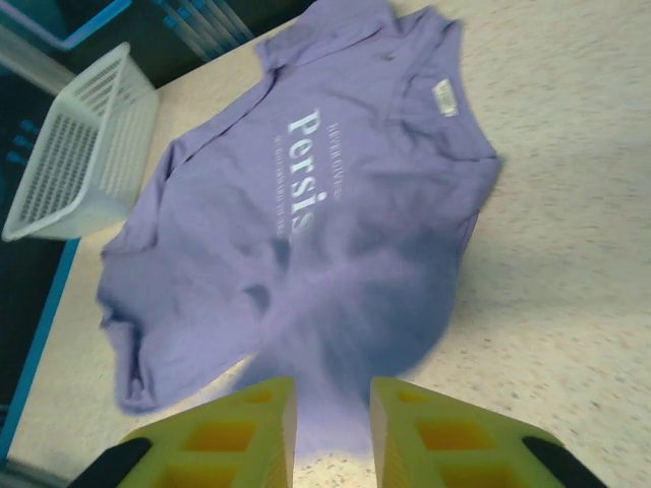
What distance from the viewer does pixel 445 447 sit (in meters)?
0.071

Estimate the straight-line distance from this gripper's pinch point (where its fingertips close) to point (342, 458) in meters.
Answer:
0.291

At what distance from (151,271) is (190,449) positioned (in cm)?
58.4

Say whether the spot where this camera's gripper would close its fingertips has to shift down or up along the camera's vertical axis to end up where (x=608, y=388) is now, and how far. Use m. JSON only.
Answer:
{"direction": "down", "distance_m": 0.060}

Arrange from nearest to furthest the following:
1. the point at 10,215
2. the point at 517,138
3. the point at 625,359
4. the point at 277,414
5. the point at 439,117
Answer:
the point at 277,414 < the point at 625,359 < the point at 517,138 < the point at 439,117 < the point at 10,215

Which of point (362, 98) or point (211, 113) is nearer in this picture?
point (362, 98)

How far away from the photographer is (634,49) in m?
0.333

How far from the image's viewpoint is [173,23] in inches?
27.07

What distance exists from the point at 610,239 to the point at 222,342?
1.294 feet

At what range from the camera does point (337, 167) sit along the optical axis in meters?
0.465

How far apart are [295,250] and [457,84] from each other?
0.810ft

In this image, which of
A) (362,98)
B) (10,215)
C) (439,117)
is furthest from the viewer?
(10,215)

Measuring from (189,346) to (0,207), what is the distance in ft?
1.755

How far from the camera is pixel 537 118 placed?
0.357 metres

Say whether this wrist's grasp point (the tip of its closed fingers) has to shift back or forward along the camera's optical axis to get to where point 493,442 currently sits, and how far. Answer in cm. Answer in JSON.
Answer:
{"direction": "back", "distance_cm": 3.1}

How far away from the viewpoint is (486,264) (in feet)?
1.103

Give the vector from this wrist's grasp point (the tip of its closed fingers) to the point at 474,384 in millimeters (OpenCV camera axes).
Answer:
(114, 72, 216)

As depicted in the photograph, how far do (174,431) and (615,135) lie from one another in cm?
37.9

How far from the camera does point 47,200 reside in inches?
29.99

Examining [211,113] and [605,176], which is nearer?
[605,176]

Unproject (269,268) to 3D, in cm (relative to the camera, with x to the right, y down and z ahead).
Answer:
(-6.7, 2.4, 46.3)

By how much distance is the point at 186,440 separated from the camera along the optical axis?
0.065 meters

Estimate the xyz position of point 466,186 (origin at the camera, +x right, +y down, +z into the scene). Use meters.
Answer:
(0.129, -0.057, 0.368)

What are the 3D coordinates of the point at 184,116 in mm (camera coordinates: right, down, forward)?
(-256, -237, 712)

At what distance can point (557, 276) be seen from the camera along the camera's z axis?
0.998ft

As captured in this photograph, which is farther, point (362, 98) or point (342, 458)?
point (362, 98)

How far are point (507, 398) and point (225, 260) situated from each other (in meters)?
0.356
